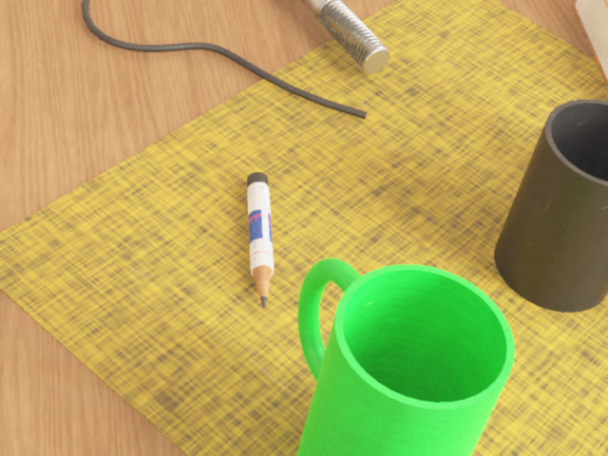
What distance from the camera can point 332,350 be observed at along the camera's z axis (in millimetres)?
429

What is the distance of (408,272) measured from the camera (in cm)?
45.2

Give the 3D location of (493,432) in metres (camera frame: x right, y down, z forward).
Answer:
(0.089, 0.097, 0.534)

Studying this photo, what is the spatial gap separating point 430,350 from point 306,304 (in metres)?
0.058

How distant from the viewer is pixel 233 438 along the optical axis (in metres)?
0.509

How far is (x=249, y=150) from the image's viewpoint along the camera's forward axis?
64.3cm

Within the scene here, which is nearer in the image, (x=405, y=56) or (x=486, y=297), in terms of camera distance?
(x=486, y=297)

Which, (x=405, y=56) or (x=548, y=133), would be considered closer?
(x=548, y=133)

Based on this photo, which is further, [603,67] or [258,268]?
[603,67]

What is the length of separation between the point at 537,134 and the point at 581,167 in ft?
0.307

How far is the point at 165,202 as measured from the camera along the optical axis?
0.605 meters

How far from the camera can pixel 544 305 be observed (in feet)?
1.944

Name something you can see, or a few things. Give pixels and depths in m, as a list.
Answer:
- bolt (350,33): 0.698 m
- mug (407,353): 0.489 m

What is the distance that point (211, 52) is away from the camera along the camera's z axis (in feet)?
2.301

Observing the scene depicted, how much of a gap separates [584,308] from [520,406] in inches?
3.08

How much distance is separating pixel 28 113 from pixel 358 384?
12.19 inches

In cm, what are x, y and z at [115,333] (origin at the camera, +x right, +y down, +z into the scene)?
(-9.0, 5.0, 54.0)

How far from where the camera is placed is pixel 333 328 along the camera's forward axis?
42.7cm
